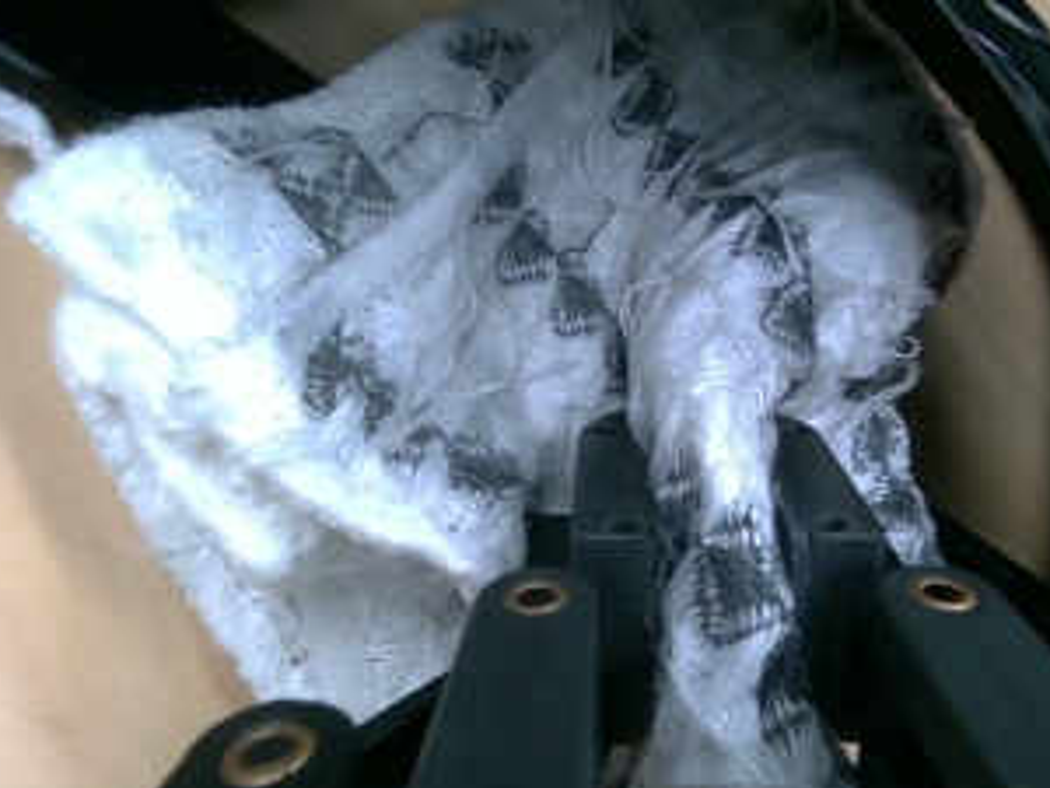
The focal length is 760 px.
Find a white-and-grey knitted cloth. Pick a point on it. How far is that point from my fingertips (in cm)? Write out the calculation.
Where the fingertips would meet: at (689, 464), depth ≈ 11.2 cm
White-and-grey knitted cloth: at (418, 351), depth ≈ 9.4 cm
Ahead = object depth − fingertip depth = 9.4 − 11.2 = -1.8 cm
Right of the fingertips ≈ -3.5 cm
Down from the fingertips ≈ -1.5 cm
Total distance = √(ahead² + right² + down²) = √((-1.8)² + (-3.5)² + (-1.5)²) = 4.2 cm
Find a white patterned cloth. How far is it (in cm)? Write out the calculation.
Pixel: (467, 351)
Edge pixels: (85, 420), (901, 420)
Size in the image = 901 − 85 = 816 px
Actual size ≈ 9.5 cm
Depth = focal length × actual size ÷ size in the image = 760 × 9.5 ÷ 816 = 8.8 cm
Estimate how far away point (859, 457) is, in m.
0.10
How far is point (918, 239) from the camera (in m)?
0.10
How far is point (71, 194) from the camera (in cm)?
8.2
